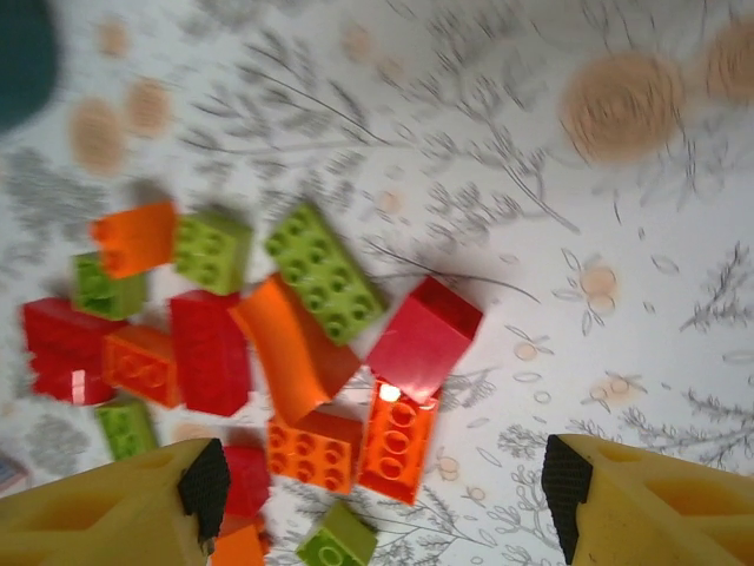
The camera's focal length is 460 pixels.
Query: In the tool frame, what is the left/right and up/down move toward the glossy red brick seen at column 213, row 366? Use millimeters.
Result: Left 86 mm and down 67 mm.
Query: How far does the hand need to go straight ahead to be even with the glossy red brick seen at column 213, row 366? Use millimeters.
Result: 126 mm.
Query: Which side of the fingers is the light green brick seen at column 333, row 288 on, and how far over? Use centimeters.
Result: Left 2.2 cm.
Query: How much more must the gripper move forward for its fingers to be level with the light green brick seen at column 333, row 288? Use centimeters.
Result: 12.1 cm.
